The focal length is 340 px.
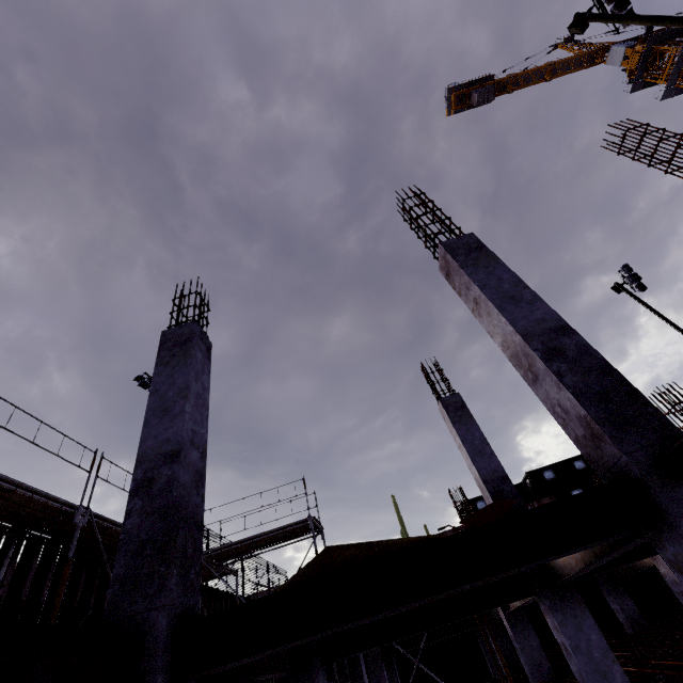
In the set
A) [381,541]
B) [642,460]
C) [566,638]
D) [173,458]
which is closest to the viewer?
[381,541]

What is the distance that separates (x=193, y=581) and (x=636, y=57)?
66700 mm

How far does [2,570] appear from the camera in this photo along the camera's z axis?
701 cm

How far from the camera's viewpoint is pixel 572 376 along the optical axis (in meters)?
3.76

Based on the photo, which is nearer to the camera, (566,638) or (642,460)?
(642,460)

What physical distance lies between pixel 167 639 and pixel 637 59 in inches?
2558

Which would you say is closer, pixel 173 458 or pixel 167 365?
pixel 173 458

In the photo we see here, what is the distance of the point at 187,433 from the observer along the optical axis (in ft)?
14.4

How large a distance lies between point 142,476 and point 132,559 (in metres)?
0.89

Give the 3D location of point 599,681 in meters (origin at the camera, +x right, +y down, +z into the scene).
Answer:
(4.18, 5.52, 5.54)

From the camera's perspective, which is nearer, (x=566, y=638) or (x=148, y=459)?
(x=148, y=459)

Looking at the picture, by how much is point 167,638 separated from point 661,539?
175 inches

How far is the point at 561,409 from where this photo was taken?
388 centimetres

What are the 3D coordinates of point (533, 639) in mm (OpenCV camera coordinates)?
(5355, 8339, 9547)

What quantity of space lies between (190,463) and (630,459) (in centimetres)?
468

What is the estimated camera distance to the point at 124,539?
357 cm

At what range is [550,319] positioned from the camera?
433 cm

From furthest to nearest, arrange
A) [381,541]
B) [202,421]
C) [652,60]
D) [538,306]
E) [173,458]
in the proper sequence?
[652,60], [202,421], [538,306], [173,458], [381,541]

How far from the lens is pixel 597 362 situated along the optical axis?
3.81 metres

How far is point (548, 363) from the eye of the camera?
393cm

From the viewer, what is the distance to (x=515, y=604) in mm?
9398

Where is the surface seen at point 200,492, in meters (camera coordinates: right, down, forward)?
(-1.76, 1.88, 4.26)

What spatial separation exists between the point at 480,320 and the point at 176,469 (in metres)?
4.63
